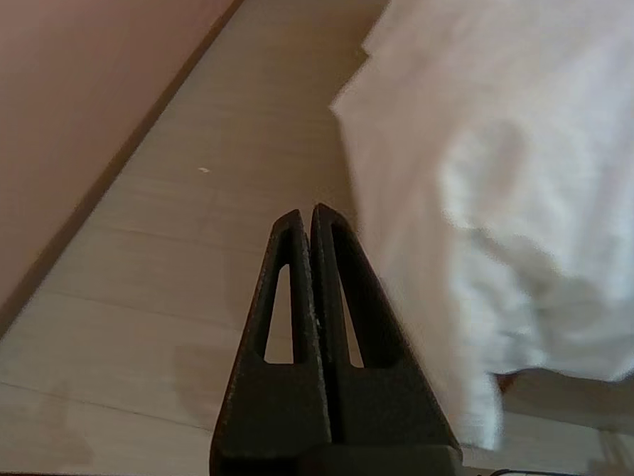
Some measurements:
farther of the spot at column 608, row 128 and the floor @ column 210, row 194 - The floor @ column 210, row 194.
